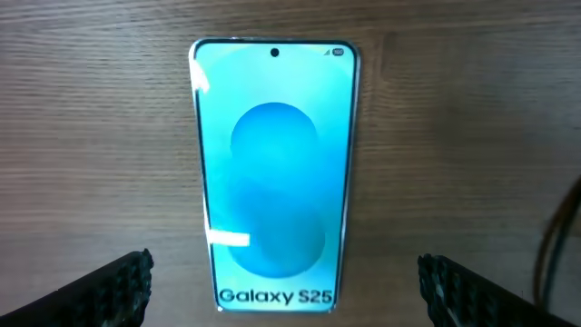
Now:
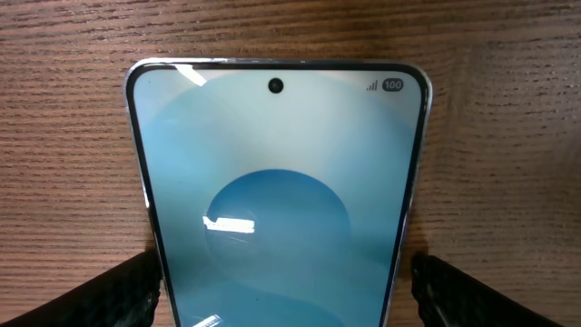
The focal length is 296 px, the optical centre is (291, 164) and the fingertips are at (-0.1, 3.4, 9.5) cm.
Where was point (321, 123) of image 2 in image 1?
[299, 74]
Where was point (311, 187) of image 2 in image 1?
[295, 113]
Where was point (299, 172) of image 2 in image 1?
[287, 104]
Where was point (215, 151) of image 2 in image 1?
[240, 91]
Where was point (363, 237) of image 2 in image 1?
[325, 144]
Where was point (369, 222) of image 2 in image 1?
[329, 136]
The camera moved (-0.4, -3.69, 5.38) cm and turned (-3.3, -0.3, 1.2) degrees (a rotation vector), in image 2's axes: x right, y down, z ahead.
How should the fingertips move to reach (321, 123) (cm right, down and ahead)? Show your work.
Same point in image 1: (299, 74)
Lens distortion: small
With the camera's turn undone = (299, 74) rotated by (3.3, 0.3, -1.2) degrees = (299, 55)
Disparity in y = 55 - 123 = -68 px
Pixels from centre = 55 - 164 = -109 px
Depth = (focal length × move down - pixels from centre × move ahead) / disparity = (296 × (-3.69) - (-109) × 5.38) / (-68) = (-1092.24 - (-586.42)) / (-68) = -505.82 / (-68) = 7.4 cm
Right of the camera = (x - centre x) × depth / focal length = (321 - 291) × 7.4 / 296 = 0.8 cm
Down from the camera = (y - centre y) × depth / focal length = (123 - 164) × 7.4 / 296 = -1.0 cm
Offset = (right, down, depth) - fingertips = (0.8, -1.0, 7.4) - (-0.1, 3.4, 9.5) = (0.9, -4.4, -2.1) cm
Is that point where the fingertips would close? no
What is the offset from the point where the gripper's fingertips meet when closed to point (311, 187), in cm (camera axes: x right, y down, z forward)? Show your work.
Same point in image 1: (295, 113)
Lens distortion: small
With the camera's turn undone = (295, 113) rotated by (3.3, 0.3, -1.2) degrees = (295, 95)
Disparity in y = 95 - 187 = -92 px
Pixels from centre = 95 - 164 = -69 px
Depth = (focal length × move down - pixels from centre × move ahead) / disparity = (296 × (-3.69) - (-69) × 5.38) / (-92) = (-1092.24 - (-371.22)) / (-92) = -721.02 / (-92) = 7.8 cm
Right of the camera = (x - centre x) × depth / focal length = (311 - 291) × 7.8 / 296 = 0.5 cm
Down from the camera = (y - centre y) × depth / focal length = (187 - 164) × 7.8 / 296 = 0.6 cm
Offset = (right, down, depth) - fingertips = (0.5, 0.6, 7.8) - (-0.1, 3.4, 9.5) = (0.6, -2.8, -1.7) cm
Is that point where the fingertips would close? no
